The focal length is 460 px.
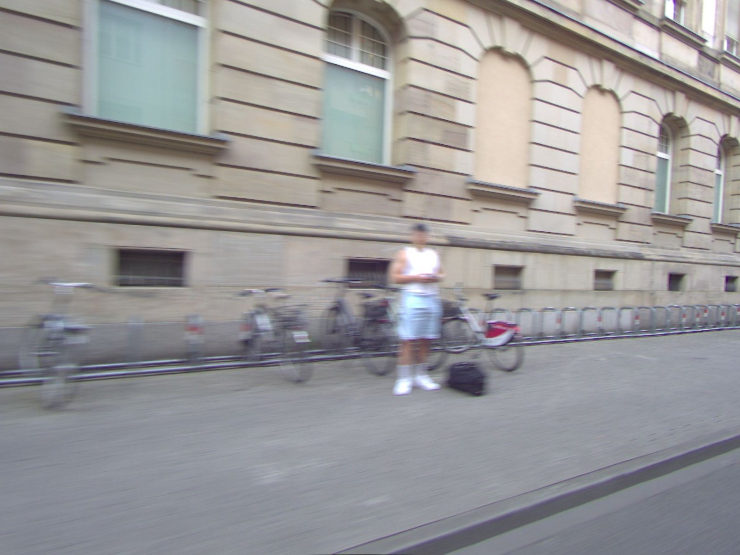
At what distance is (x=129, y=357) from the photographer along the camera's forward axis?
555 centimetres

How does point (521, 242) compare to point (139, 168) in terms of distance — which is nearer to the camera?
point (139, 168)

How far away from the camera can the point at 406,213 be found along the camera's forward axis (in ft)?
27.7

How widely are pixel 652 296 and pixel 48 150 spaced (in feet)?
44.7

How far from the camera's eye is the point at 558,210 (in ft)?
35.1

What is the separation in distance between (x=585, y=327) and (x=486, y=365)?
551 centimetres

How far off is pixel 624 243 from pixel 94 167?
1187 centimetres

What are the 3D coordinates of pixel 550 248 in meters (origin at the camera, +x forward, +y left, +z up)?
(10.15, -4.01, 0.63)

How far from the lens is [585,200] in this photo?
1098 centimetres

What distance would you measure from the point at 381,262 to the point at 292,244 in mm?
1821

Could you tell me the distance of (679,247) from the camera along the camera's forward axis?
44.2 feet

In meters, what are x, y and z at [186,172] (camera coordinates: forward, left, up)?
(6.45, 2.60, 1.43)

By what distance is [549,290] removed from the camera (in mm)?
10165

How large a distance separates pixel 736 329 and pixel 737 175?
6142 mm

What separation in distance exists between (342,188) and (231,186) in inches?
75.3

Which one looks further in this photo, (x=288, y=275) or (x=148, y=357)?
(x=288, y=275)

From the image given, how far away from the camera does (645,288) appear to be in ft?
40.1

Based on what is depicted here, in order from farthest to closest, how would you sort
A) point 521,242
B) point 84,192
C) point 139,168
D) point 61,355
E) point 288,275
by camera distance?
1. point 521,242
2. point 288,275
3. point 139,168
4. point 84,192
5. point 61,355

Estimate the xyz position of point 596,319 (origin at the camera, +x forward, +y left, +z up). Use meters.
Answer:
(9.79, -4.85, -0.86)

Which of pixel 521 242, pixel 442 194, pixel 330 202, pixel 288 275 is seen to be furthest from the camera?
pixel 521 242

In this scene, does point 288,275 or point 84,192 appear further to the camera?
point 288,275

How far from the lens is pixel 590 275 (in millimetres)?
11324

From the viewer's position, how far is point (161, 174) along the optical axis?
6.24m
